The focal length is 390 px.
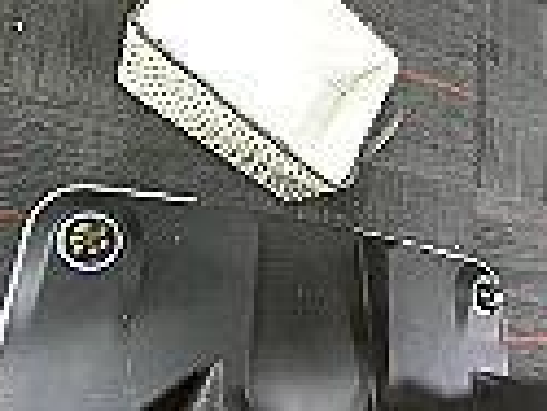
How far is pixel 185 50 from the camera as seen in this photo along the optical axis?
0.697 m

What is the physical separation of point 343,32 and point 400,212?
419mm

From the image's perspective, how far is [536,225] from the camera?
3.660 feet

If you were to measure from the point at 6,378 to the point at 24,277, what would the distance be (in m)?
0.083

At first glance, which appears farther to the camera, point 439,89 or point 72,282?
point 439,89

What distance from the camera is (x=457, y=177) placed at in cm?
99.7

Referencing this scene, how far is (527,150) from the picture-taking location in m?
1.133

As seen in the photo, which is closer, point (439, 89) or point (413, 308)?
point (413, 308)

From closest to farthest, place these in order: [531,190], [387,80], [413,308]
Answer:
1. [413,308]
2. [387,80]
3. [531,190]

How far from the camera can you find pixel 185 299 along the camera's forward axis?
0.397m

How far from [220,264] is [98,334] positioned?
0.135 meters

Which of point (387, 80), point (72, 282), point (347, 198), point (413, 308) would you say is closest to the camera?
point (72, 282)

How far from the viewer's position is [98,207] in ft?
1.228

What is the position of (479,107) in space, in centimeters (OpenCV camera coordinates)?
(55.2, -26.4, 105.9)

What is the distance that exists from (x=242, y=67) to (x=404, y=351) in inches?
21.98

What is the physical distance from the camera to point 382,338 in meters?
0.503

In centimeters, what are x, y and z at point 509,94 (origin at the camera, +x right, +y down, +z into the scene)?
(67.2, -31.7, 112.4)

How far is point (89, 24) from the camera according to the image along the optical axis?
0.646 metres

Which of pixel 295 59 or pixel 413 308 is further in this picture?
pixel 295 59

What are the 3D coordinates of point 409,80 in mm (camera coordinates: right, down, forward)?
(329, -302, 959)

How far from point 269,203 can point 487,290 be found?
1.298 ft

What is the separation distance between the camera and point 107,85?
0.650 m

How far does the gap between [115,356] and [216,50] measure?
22.13 inches
